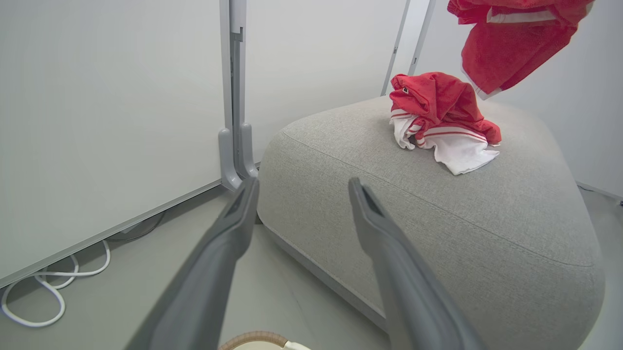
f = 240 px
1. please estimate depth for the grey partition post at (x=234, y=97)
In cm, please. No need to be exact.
67
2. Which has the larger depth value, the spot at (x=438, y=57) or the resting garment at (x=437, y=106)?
spot at (x=438, y=57)
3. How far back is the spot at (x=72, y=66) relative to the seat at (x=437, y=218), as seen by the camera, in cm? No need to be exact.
6
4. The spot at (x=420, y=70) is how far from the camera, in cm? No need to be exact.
130
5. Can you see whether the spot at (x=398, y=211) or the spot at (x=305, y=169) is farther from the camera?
spot at (x=305, y=169)
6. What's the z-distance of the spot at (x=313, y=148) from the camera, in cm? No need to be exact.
43
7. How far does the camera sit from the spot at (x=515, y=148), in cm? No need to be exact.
45
